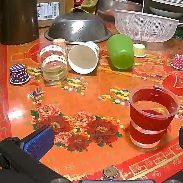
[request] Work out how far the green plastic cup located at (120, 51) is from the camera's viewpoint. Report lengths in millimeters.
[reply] Approximately 461 mm.
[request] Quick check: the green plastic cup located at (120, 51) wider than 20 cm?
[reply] no
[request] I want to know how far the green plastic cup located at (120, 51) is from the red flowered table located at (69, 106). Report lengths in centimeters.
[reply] Best guess: 18.8 cm.
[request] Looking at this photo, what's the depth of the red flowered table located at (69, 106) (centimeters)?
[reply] Its depth is about 35.4 cm.
